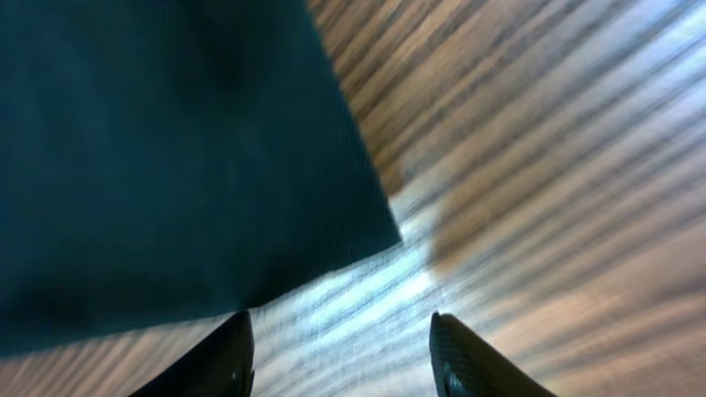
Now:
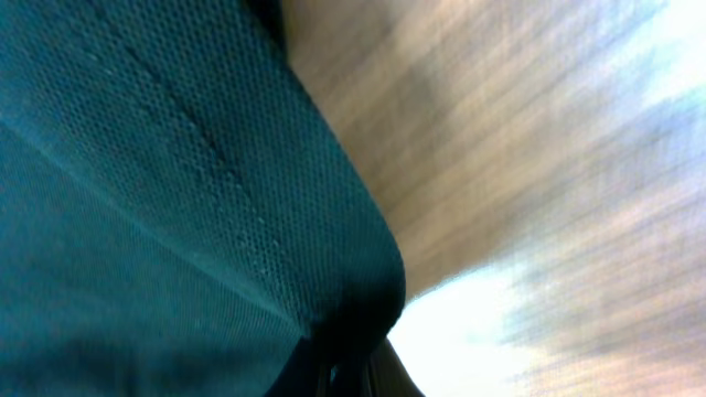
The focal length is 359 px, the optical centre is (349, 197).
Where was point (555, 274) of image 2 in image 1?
[446, 196]
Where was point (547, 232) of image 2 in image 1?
[433, 157]
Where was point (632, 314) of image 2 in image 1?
[513, 229]
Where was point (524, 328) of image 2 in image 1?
[431, 252]
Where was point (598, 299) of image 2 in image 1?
[484, 217]
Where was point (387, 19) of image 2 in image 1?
out of view
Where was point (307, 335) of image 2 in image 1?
on the gripper
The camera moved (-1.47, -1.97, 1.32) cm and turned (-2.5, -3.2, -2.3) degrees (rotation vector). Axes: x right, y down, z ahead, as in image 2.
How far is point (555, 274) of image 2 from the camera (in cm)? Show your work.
Match in image 1: (446, 196)
Lens distortion: small
Without the rotation = (446, 196) rotated by (2.5, 3.2, 2.3) degrees = (468, 185)
Parallax in y = 185 − 274 = -89 px
Pixels from centre = 185 − 197 = -12 px
Depth = (focal length × move down − pixels from centre × move ahead) ÷ parallax = (359 × (-1.97) − (-12) × 1.32) ÷ (-89) = (-707.23 − (-15.84)) ÷ (-89) = -691.39 ÷ (-89) = 7.8 cm
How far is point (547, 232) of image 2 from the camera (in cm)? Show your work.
Match in image 1: (433, 157)
Lens distortion: small
Without the rotation = (433, 157) rotated by (2.5, 3.2, 2.3) degrees = (457, 144)
Parallax in x = 457 − 547 = -90 px
Pixels from centre = 457 − 349 = 108 px
Depth = (focal length × move right − pixels from centre × move ahead) ÷ parallax = (359 × (-1.47) − 108 × 1.32) ÷ (-90) = (-527.73 − 142.56) ÷ (-90) = -670.29 ÷ (-90) = 7.4 cm
